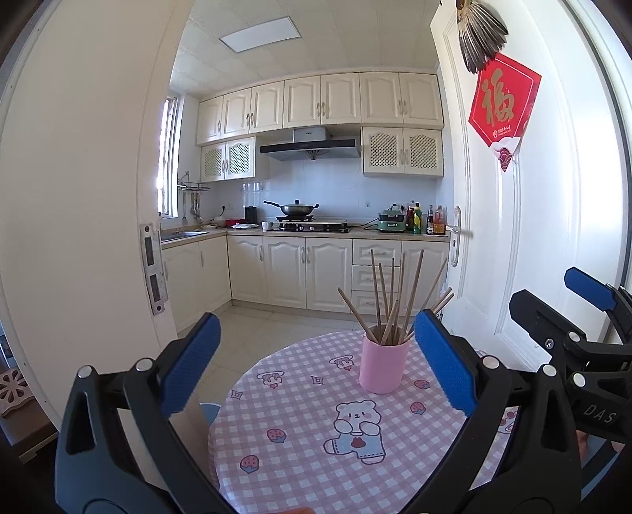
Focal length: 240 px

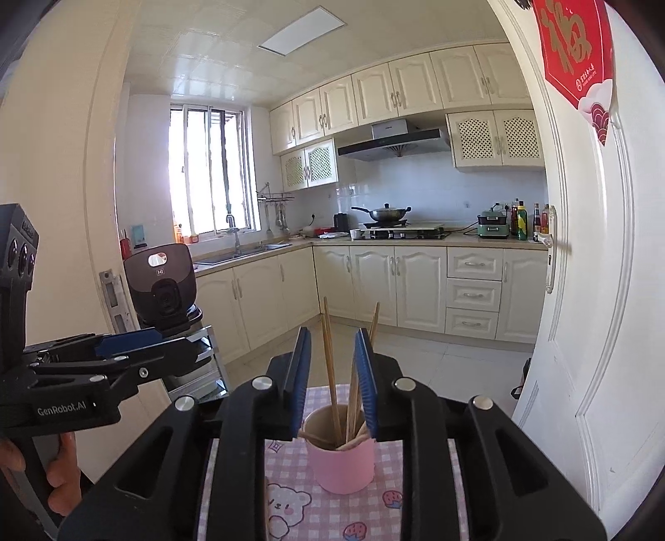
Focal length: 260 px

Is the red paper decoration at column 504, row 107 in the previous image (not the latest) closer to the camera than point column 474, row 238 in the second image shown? Yes.
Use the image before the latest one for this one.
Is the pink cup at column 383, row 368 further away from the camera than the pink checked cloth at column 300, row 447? Yes.
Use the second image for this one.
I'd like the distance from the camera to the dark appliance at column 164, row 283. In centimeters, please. 75.1
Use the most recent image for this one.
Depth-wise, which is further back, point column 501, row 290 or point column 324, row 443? point column 501, row 290
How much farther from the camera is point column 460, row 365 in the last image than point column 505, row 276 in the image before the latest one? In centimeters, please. 90.3
